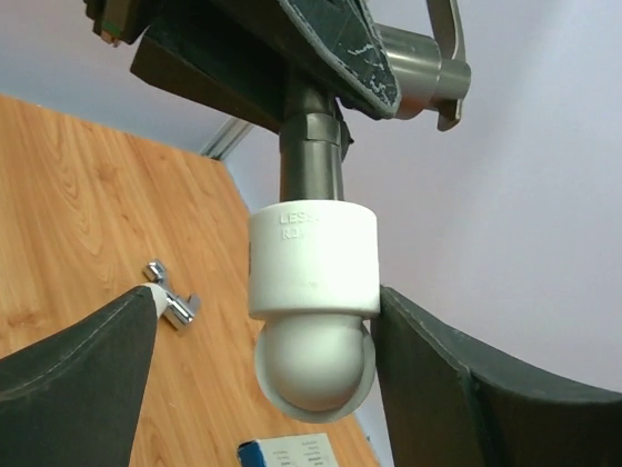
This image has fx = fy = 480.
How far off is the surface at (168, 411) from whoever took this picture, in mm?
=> 449 millimeters
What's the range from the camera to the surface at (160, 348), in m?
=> 0.490 meters
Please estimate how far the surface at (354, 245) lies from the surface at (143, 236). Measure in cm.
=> 51.0 centimeters
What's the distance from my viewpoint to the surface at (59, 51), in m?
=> 0.604 meters
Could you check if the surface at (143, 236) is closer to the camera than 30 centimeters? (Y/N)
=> N
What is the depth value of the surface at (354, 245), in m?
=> 0.125 meters
